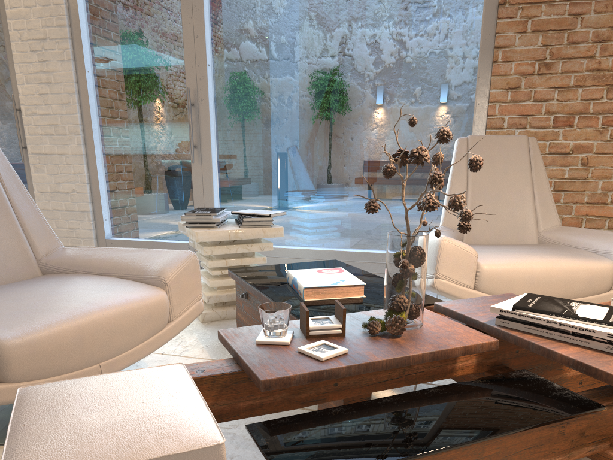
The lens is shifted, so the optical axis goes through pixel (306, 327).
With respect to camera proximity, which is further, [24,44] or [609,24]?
[24,44]

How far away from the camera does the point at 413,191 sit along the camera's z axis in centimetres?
357

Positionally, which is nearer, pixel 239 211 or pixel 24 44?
pixel 239 211

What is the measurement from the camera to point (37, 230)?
2.10 m

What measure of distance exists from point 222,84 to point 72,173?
1451mm

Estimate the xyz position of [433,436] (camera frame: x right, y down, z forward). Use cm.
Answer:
(26, 23, 109)

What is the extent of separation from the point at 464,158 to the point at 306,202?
1238mm

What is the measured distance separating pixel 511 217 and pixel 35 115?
12.0 feet

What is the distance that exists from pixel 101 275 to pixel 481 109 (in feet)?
8.28

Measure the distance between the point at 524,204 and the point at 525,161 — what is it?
9.7 inches

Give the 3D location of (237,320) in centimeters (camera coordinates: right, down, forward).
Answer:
(-35, -4, 265)

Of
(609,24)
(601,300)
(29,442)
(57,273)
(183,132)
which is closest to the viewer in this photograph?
(29,442)

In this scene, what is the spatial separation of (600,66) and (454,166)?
1021mm

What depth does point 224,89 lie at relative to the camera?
3.73 meters

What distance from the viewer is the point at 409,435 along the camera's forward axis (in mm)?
1093

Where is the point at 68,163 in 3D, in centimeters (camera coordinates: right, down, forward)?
(-190, -131, 416)

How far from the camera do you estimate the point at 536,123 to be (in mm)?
3155

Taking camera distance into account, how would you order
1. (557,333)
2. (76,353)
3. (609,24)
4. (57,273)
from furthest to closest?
(609,24) > (57,273) > (76,353) > (557,333)

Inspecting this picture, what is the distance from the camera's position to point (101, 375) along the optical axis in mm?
1159

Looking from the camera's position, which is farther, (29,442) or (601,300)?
(601,300)

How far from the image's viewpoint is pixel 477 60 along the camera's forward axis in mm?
3228

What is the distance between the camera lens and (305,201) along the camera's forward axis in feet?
12.5

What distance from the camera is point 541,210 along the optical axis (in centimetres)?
290
